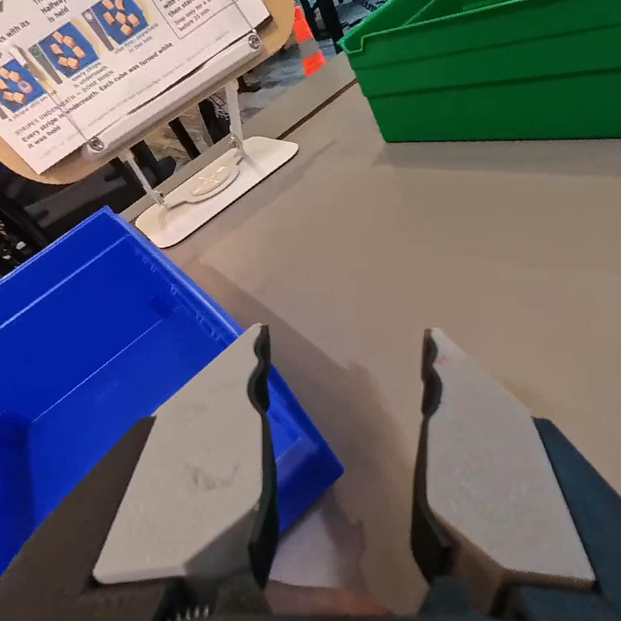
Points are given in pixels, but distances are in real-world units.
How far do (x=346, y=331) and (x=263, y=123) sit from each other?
54.5 cm

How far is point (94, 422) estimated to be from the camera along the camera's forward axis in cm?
33.8

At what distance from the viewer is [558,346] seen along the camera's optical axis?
20.7 centimetres

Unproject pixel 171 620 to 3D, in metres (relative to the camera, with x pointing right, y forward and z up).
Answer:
(-0.020, 0.056, -0.046)

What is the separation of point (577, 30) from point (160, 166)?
173.9 centimetres

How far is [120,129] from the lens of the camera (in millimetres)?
435

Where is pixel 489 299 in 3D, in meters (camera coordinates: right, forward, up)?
(0.115, 0.251, 0.005)

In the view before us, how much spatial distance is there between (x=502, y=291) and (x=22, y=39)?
457 millimetres

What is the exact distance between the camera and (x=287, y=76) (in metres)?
4.319

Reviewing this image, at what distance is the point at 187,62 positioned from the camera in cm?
45.5

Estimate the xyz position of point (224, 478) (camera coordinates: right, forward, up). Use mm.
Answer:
(-16, 75, -33)

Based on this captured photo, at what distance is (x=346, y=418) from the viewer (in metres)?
0.235

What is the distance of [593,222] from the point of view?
25.9cm

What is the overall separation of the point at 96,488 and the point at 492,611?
7.2cm

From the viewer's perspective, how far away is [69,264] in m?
0.363

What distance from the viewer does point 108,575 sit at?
0.195 ft
